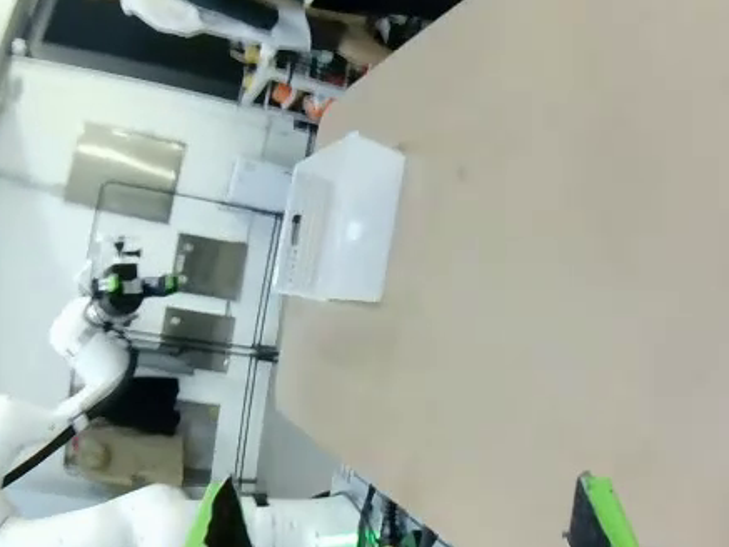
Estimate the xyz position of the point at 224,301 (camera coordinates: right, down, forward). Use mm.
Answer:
(-998, 189, 4241)

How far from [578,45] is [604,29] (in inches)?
1.37

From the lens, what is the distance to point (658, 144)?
377 mm

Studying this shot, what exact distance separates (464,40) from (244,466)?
411.1 centimetres

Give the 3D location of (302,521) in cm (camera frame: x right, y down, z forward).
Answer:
(-10.7, 41.0, 95.0)

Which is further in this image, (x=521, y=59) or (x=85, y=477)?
(x=85, y=477)

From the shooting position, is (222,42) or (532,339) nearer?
(532,339)

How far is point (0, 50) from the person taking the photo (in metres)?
3.378

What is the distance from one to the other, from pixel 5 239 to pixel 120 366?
3.231 m

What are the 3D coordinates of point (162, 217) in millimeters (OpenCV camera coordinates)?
(-1412, -400, 4084)

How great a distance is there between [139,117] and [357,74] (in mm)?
1765

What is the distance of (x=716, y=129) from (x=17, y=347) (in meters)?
4.307

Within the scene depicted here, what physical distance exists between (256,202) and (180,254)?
2.093ft

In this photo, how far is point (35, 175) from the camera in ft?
12.246

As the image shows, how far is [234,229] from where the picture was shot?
425.7cm

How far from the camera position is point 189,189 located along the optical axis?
4.142 m

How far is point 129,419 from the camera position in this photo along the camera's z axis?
389.1 cm

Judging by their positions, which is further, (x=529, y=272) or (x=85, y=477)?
(x=85, y=477)

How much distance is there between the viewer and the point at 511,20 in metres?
0.581

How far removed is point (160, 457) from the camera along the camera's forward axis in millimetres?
3917

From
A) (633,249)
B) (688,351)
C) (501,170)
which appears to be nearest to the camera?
(688,351)

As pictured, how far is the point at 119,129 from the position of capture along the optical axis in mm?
3939

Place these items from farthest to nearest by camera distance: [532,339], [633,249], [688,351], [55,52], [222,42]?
1. [222,42]
2. [55,52]
3. [532,339]
4. [633,249]
5. [688,351]
